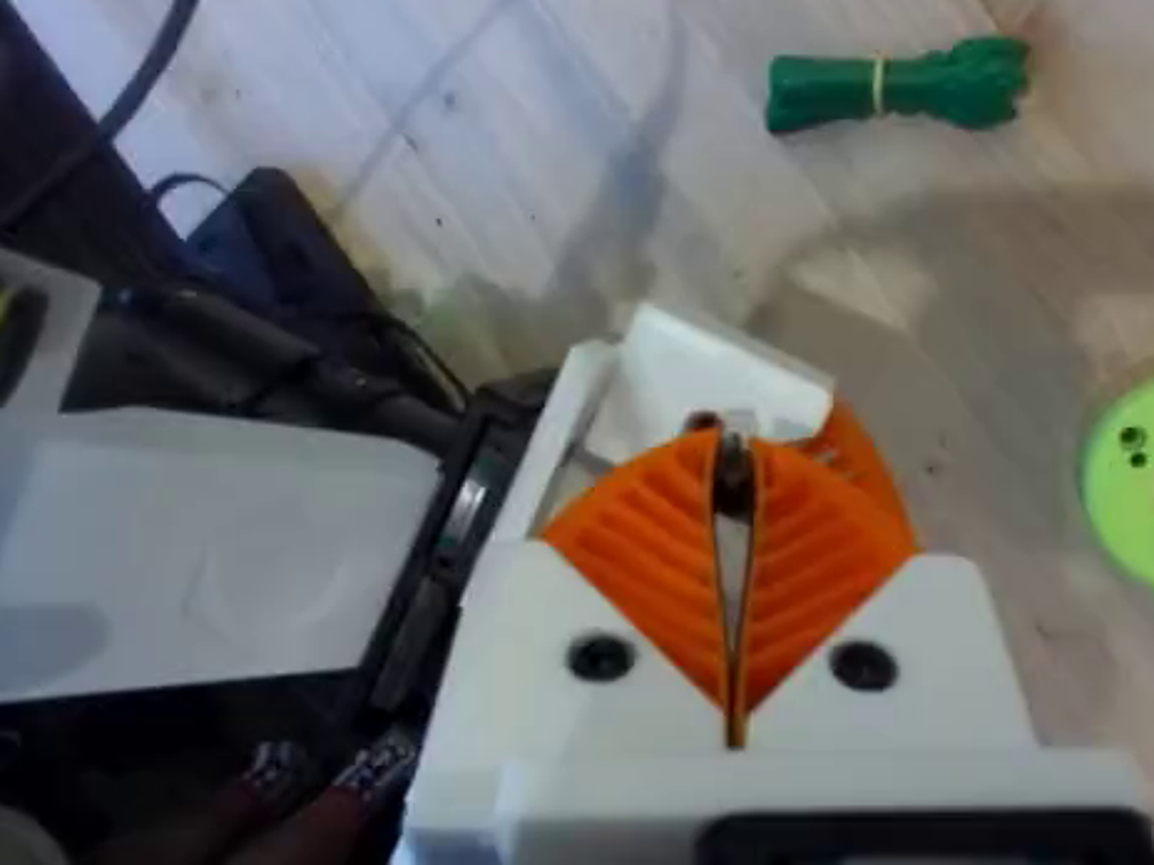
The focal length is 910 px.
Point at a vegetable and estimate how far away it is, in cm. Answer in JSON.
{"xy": [899, 85], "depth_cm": 33.8}
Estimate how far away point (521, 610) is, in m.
0.13
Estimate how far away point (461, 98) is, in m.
0.41
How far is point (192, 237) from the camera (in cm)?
44.3
